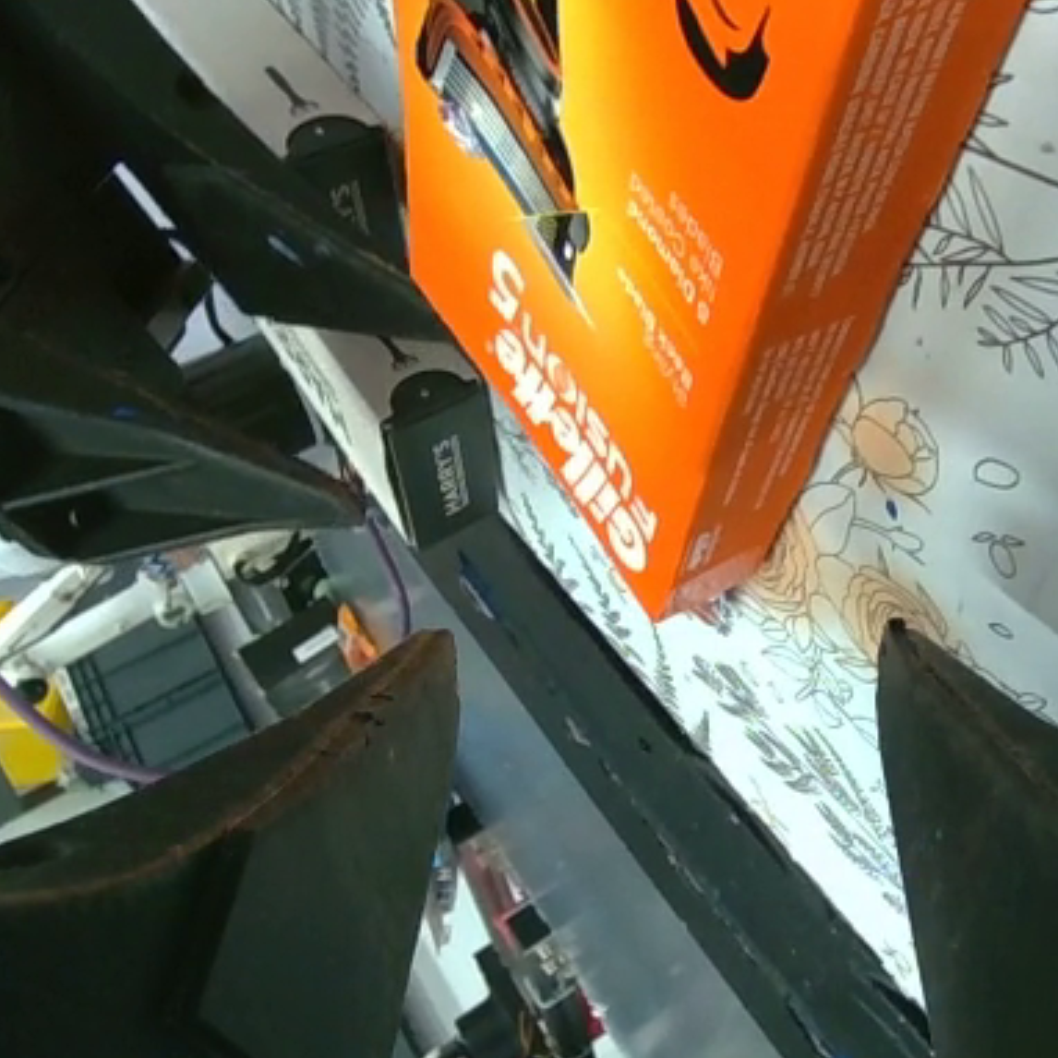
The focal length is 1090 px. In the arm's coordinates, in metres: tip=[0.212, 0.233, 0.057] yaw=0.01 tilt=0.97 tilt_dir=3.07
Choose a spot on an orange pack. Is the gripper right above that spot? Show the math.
Orange pack: at (696, 59)
Where the gripper would land: (915, 516)
Offset right in the image ≈ -0.023 m
Offset up in the image ≈ 0.068 m
Image right, in the arm's axes = (cos(yaw), sin(yaw)) = (cos(0.01), sin(0.01)) = (1.000, 0.010)
Image up, in the arm's axes = (-sin(yaw), cos(yaw)) = (-0.010, 1.000)
Move = offset right × image right + offset up × image up = -0.023 × (1.000, 0.010) + 0.068 × (-0.010, 1.000) = (-0.024, 0.068) m
New position = tip + move = (0.212, 0.233) + (-0.024, 0.068) = (0.188, 0.301) m
Distance to move = √((-0.024)² + 0.068²) = 0.072 m
Lined up (within 0.02 m)? 0.072 ≥ 0.02, so no
